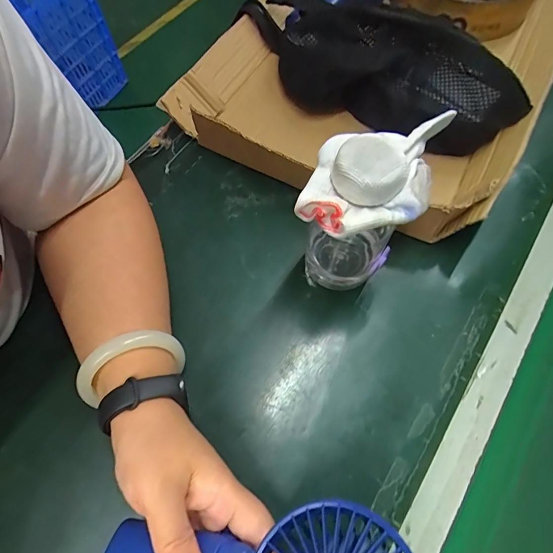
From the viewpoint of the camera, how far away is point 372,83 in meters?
0.368

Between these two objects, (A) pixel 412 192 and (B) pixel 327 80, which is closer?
(A) pixel 412 192

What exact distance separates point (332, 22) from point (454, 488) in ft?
1.485

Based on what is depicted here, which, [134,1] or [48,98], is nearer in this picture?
[48,98]

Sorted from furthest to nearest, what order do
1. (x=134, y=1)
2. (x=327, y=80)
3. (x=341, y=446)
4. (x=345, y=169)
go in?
(x=134, y=1), (x=327, y=80), (x=341, y=446), (x=345, y=169)

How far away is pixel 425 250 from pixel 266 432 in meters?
0.227

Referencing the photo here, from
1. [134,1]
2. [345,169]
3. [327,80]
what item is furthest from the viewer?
[134,1]

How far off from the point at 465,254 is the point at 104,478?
36.9 centimetres

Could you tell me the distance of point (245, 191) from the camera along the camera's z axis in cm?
39.3

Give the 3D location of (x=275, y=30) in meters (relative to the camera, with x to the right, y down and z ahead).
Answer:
(-0.002, -0.297, 0.438)

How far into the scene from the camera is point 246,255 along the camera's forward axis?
35.9 centimetres

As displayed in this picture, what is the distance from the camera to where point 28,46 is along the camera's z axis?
8.33 inches

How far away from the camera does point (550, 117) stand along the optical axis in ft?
1.407

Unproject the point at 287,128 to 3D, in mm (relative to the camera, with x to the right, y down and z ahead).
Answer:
(13, -183, 454)

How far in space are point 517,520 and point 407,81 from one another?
0.396 metres

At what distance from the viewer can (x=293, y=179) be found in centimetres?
36.5

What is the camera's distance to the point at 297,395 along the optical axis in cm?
31.1

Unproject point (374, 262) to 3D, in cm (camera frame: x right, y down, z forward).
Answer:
(8.2, -1.2, 31.0)

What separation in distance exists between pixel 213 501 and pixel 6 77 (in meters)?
0.265

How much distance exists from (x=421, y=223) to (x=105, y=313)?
279 millimetres

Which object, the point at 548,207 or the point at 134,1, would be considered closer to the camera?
the point at 548,207

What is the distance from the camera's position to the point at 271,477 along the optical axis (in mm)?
292

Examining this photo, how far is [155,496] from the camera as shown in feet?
0.680
